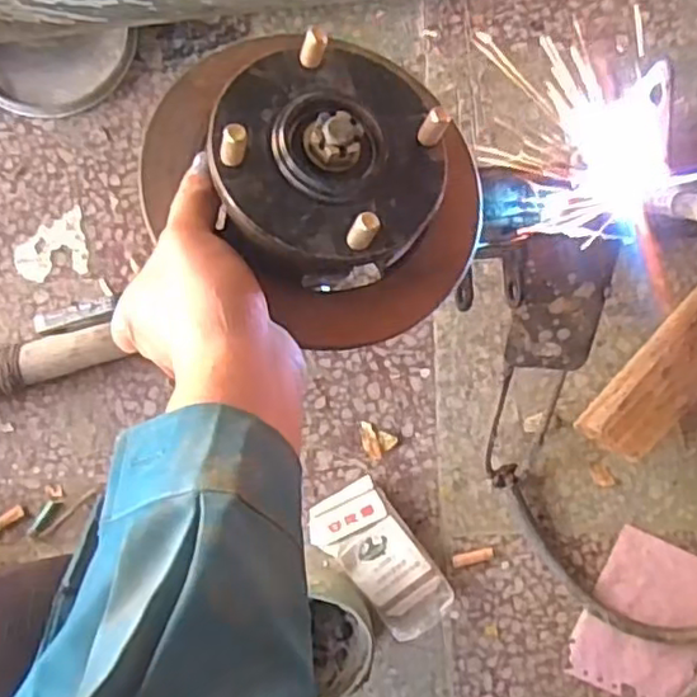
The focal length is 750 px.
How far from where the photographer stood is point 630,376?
0.593m

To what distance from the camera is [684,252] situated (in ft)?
2.108

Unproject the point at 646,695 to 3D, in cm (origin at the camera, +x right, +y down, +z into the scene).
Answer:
(23.8, 27.7, 62.0)

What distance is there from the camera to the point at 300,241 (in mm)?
395

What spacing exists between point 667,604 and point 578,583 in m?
0.073

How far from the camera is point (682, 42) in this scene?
2.158 ft

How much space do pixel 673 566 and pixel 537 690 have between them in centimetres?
14.8

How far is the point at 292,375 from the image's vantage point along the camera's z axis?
1.247 feet

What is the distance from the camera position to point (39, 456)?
0.626 metres

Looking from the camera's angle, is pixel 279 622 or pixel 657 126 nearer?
pixel 279 622

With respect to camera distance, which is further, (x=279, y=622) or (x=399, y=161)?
(x=399, y=161)

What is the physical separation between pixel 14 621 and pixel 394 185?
28.1 cm

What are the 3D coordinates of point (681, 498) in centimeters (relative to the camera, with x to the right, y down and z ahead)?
(27.3, 12.2, 63.2)

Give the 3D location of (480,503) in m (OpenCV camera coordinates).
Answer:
(0.108, 0.127, 0.628)

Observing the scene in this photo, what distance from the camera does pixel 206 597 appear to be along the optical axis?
26.1cm

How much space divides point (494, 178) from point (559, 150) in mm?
49

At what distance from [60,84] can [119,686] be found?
56.3 cm

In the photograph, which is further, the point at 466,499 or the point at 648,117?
the point at 466,499

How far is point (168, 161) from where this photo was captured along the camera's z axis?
0.431m

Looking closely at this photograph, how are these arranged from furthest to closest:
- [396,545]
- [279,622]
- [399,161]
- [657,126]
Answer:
[396,545], [657,126], [399,161], [279,622]

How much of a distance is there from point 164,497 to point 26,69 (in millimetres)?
510

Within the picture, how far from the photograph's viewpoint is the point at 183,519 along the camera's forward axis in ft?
0.959

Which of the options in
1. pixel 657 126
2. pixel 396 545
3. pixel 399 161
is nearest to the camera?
pixel 399 161
